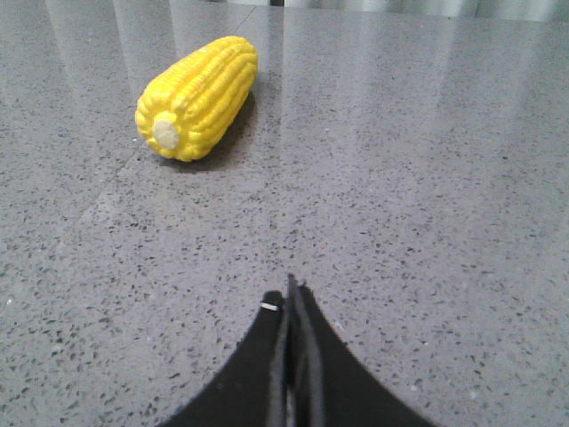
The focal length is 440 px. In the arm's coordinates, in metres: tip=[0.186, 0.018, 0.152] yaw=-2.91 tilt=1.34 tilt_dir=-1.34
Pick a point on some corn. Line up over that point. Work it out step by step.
Corn: at (190, 104)
Where the gripper would land: (294, 418)
Error right in the picture ≈ -0.054 m
Error up in the picture ≈ 0.151 m
Picture right, in the arm's axes = (cos(yaw), sin(yaw)) = (cos(-2.91), sin(-2.91)) = (-0.973, -0.230)
Picture up, in the arm's axes = (-sin(yaw), cos(yaw)) = (0.230, -0.973)
Move = error right * picture right + error up * picture up = -0.054 * (-0.973, -0.230) + 0.151 * (0.230, -0.973) = (0.087, -0.135) m
Goal = tip + move = (0.186, 0.018) + (0.087, -0.135) = (0.273, -0.117) m
Length of the move = sqrt(0.087^2 + (-0.135)^2) = 0.161 m
Lined up to begin with (within 0.02 m)? 0.161 >= 0.02, so no
